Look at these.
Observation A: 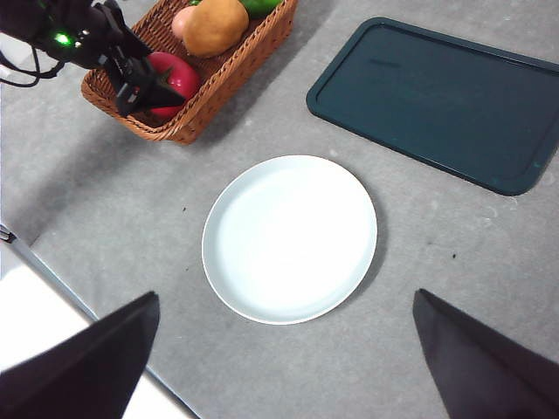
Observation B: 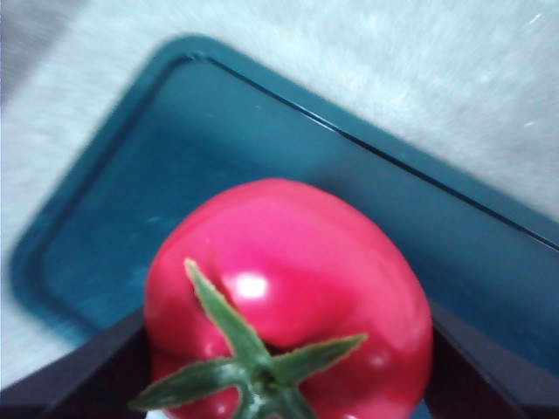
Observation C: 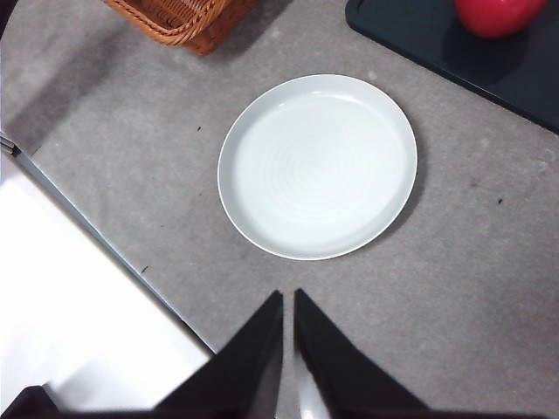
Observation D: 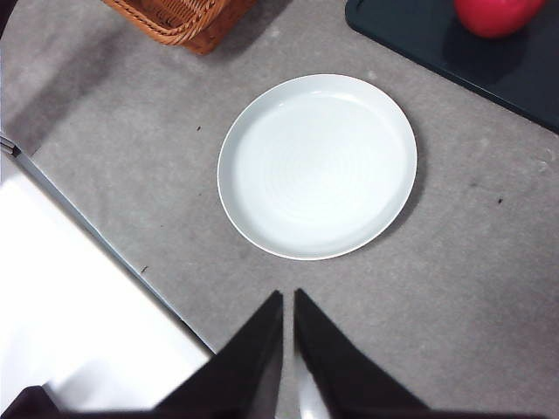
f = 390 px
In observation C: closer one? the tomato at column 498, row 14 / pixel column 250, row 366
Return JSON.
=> {"value": "pixel column 250, row 366"}
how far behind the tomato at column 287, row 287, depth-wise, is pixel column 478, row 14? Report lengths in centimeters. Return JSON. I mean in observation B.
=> {"value_cm": 11.9}
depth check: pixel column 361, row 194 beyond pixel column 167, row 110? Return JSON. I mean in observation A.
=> {"value": false}
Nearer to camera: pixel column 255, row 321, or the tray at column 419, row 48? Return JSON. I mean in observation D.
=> {"value": "pixel column 255, row 321"}
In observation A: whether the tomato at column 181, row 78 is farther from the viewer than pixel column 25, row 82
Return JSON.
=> {"value": false}
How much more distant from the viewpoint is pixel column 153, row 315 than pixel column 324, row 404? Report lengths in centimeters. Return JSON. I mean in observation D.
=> {"value_cm": 29.9}
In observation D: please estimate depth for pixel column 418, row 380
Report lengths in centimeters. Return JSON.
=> {"value_cm": 30.4}
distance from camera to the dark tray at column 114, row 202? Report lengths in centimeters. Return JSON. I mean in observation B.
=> {"value_cm": 19.3}
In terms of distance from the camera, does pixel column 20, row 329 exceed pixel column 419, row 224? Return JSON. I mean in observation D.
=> {"value": true}
